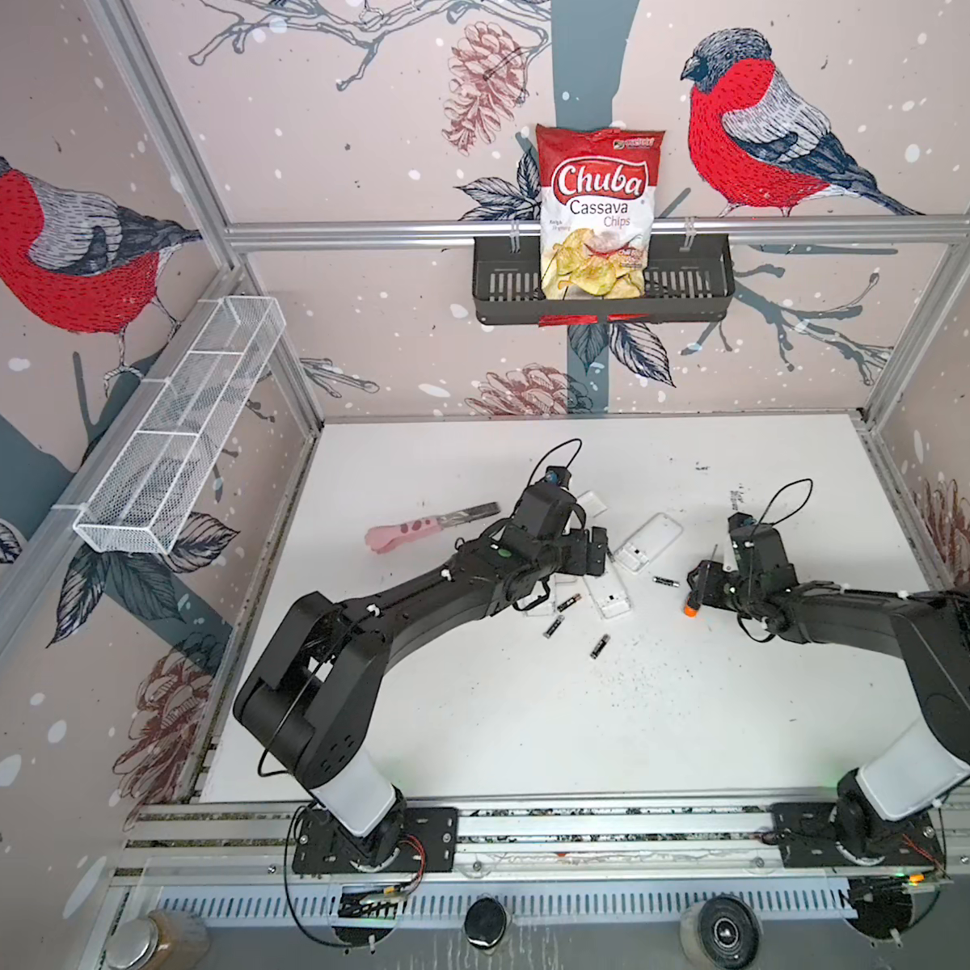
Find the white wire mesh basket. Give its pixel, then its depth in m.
(179, 422), 0.800 m
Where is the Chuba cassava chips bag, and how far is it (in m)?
(596, 227), 0.862 m
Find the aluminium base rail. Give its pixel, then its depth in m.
(191, 840), 0.759 m
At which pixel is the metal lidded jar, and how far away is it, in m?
(158, 939), 0.608 m
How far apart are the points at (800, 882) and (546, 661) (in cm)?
42.4
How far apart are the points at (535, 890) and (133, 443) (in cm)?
73.3
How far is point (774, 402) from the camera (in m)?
1.267
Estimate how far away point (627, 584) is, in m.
0.981
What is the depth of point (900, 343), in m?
1.137
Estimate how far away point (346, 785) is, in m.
0.554
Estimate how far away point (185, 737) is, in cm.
86.4
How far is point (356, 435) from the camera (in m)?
1.254
